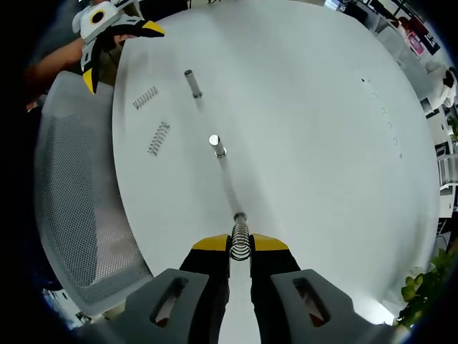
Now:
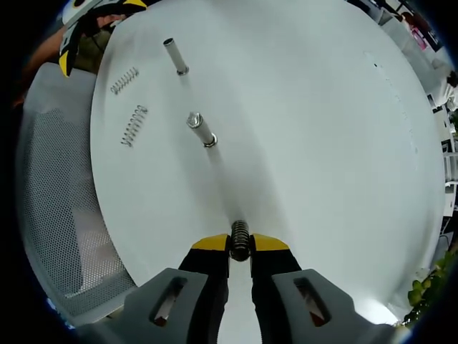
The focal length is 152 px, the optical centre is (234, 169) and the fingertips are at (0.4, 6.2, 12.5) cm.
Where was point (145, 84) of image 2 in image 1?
[165, 102]
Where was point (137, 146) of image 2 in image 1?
[162, 155]
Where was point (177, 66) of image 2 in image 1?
[193, 90]
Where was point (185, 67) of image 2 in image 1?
[199, 92]
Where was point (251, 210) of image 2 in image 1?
[252, 212]
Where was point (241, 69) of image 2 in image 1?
[245, 95]
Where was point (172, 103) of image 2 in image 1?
[191, 122]
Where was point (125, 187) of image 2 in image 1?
[151, 188]
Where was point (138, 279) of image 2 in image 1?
[154, 269]
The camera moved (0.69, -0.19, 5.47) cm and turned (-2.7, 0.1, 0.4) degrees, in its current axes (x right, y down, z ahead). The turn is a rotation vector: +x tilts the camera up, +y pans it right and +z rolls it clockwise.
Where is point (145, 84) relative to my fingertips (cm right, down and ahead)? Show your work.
Match in image 1: (165, 102)
Lens distortion: too large to triangulate
Depth ≈ 16.3 cm
Right of the camera ≈ -12.7 cm
Down from the camera ≈ -12.1 cm
From the fingertips = (right, down, depth) - fingertips = (-12.7, -12.1, 16.3) - (0.4, 6.2, 12.5) = (-13.1, -18.3, 3.8) cm
Would the fingertips close on that exact spot? no
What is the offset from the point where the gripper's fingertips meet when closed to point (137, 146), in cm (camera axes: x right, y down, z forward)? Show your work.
Match in image 1: (162, 155)
Lens distortion: too large to triangulate
Depth ≈ 15.5 cm
Right of the camera ≈ -11.8 cm
Down from the camera ≈ -2.8 cm
From the fingertips = (right, down, depth) - fingertips = (-11.8, -2.8, 15.5) - (0.4, 6.2, 12.5) = (-12.2, -9.0, 3.0) cm
Would the fingertips close on that exact spot? no
